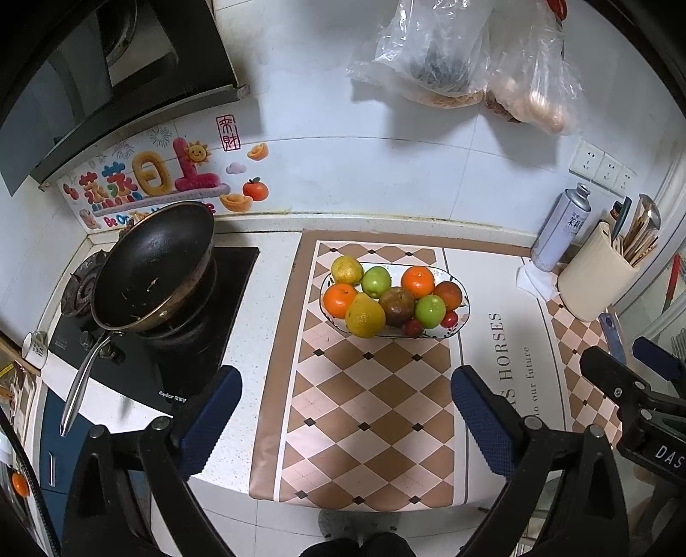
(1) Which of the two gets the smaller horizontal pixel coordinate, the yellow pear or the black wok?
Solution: the black wok
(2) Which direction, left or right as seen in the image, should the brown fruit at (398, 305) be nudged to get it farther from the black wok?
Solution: right
